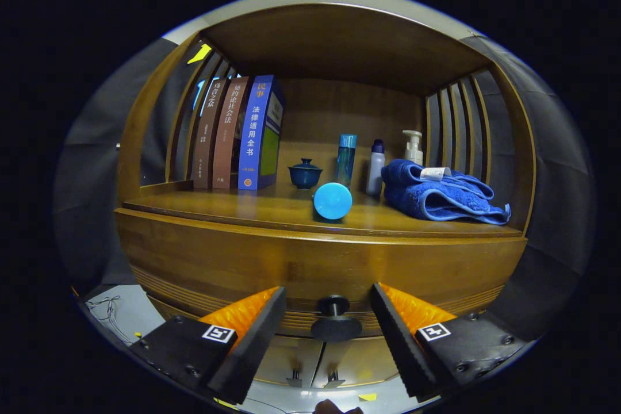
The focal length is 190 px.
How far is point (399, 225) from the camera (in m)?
0.152
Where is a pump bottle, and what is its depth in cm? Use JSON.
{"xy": [413, 147], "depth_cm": 36.7}
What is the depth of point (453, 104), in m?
0.292
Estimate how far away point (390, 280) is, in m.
0.133
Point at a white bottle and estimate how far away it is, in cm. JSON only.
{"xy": [375, 167], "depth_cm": 36.4}
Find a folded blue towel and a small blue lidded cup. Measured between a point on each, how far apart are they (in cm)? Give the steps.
Folded blue towel: at (443, 195), depth ≈ 17.8 cm
Small blue lidded cup: at (305, 173), depth ≈ 36.6 cm
Offset in the image plane ≈ 18.5 cm
Depth offset = 36.6 − 17.8 = 18.8 cm
Distance = √(offset in the image plane² + depth offset²) = √(18.5² + 18.8²) = 26.4 cm
